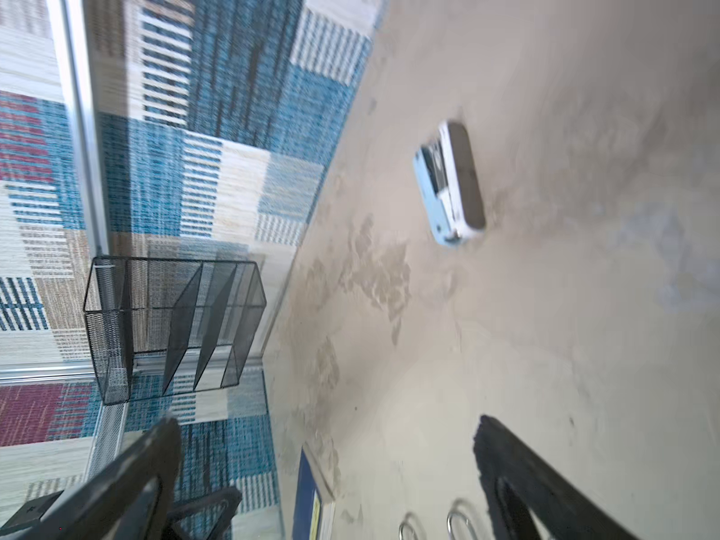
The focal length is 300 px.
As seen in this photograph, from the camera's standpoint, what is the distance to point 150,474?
0.245ft

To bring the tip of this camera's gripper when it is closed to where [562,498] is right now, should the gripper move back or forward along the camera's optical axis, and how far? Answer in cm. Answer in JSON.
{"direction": "back", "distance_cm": 2.5}

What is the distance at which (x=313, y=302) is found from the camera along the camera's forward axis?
1.928 ft

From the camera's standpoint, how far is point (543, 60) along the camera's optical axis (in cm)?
24.6

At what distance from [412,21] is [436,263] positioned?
28.7 cm

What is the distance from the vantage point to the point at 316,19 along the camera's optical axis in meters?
0.45

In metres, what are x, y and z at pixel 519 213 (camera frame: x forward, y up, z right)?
(0.254, 0.042, 0.124)

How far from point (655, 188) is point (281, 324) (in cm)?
69.5

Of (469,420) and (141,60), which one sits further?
(141,60)

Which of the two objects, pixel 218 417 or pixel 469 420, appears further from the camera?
pixel 218 417

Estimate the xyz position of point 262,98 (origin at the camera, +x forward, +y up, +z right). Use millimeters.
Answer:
(489, 268, -164)

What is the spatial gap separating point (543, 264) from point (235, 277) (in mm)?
607

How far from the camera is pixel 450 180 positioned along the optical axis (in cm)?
27.7

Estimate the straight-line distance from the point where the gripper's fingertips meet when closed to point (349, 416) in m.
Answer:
0.39

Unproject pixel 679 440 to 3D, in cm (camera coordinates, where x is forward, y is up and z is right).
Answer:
(17.7, -8.3, 16.4)

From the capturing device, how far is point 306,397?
593 millimetres

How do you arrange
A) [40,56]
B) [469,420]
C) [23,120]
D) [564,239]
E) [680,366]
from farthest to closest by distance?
[23,120] → [40,56] → [469,420] → [564,239] → [680,366]

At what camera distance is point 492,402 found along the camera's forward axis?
0.867 feet

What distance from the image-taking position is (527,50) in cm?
25.7

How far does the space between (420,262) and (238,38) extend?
40.4 cm

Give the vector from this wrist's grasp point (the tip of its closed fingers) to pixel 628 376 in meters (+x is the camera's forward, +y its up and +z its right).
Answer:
(0.101, -0.008, 0.166)

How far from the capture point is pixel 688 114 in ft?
0.59

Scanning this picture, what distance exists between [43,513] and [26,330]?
68.3cm

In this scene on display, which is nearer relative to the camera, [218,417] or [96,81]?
[96,81]

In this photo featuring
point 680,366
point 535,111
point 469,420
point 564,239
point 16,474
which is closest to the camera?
point 680,366

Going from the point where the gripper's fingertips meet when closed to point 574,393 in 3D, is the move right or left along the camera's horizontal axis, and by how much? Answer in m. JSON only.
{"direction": "right", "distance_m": 0.151}

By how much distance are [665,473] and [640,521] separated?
0.103ft
